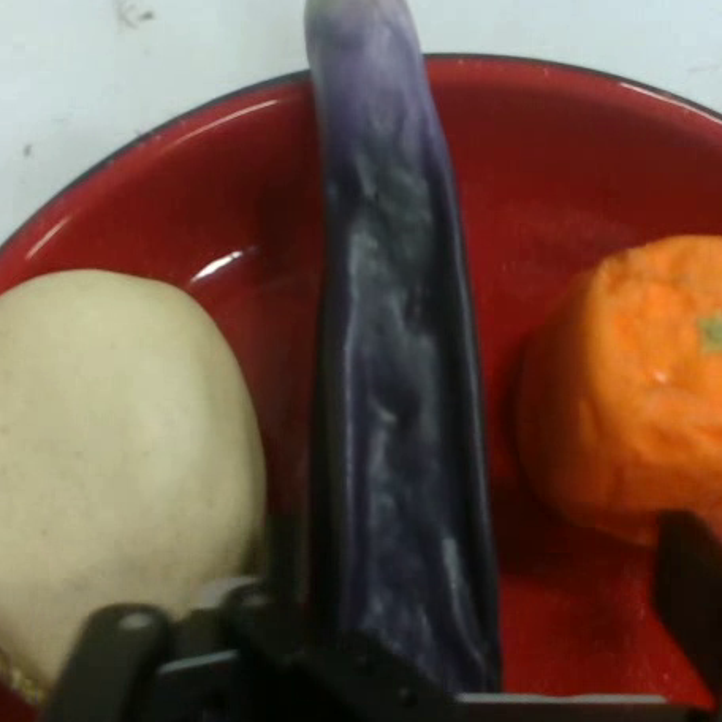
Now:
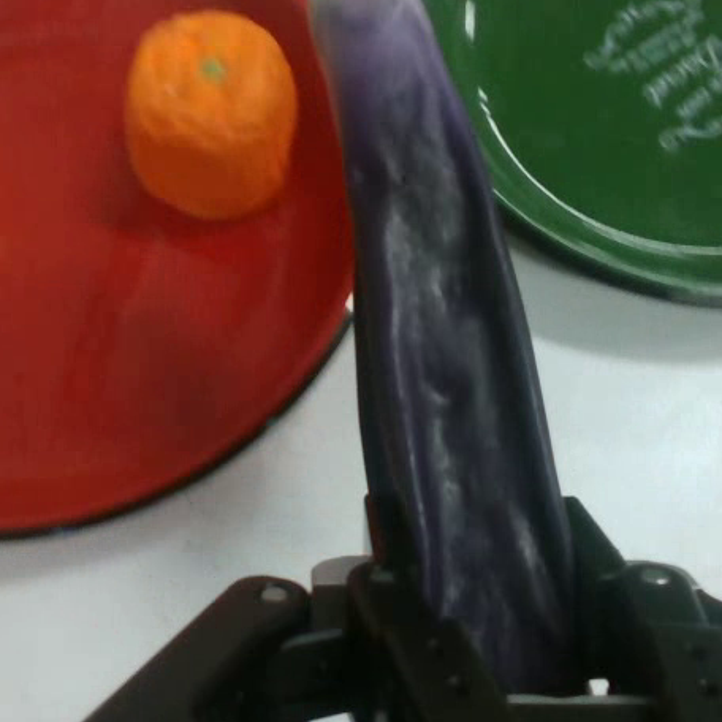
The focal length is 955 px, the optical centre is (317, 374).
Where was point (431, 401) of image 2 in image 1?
moved
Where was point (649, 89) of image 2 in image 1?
out of view
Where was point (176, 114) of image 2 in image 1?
[688, 421]
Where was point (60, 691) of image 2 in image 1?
out of view
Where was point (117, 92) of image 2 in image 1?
hidden
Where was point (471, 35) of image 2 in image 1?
out of view
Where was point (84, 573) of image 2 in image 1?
out of view
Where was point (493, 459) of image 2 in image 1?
moved
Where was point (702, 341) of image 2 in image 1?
out of view
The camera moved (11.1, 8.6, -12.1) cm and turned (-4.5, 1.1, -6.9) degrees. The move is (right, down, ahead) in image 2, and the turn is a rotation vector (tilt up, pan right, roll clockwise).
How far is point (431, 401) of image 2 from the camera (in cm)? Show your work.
Same point in image 1: it moved, so can't triangulate
Depth ≈ 16.1 cm
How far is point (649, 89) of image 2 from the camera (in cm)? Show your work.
Same point in image 1: out of view, so can't triangulate
Depth ≈ 35.9 cm
